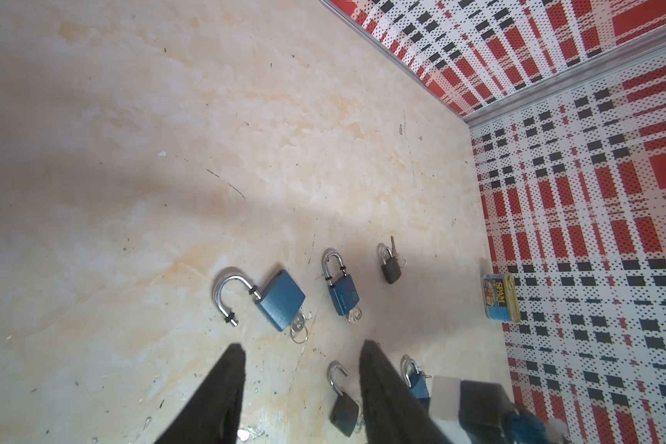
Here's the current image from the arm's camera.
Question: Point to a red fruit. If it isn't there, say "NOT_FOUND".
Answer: NOT_FOUND

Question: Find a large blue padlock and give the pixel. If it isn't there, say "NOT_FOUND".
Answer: <281, 301>

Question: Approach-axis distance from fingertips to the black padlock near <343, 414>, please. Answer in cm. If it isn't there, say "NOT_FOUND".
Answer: 10.3 cm

